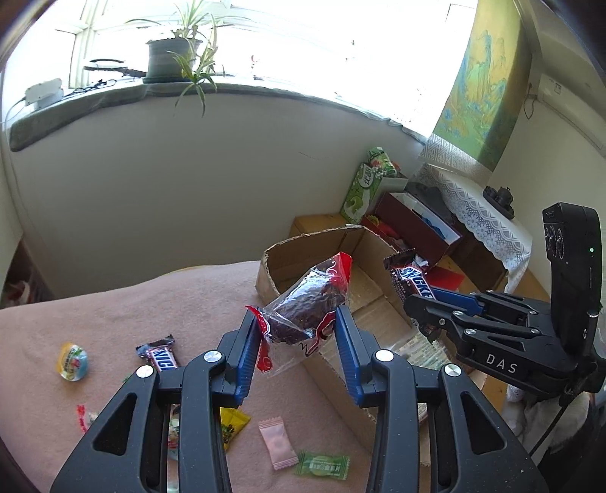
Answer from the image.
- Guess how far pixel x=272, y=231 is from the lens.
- roughly 849 mm
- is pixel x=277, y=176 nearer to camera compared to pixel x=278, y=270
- nope
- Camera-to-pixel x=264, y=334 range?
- roughly 100 mm
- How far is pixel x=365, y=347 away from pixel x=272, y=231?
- roughly 782 mm
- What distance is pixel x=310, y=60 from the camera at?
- roughly 1070 mm
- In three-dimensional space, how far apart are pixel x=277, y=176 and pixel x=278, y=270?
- roughly 495 mm
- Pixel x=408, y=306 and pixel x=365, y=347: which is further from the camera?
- pixel x=408, y=306
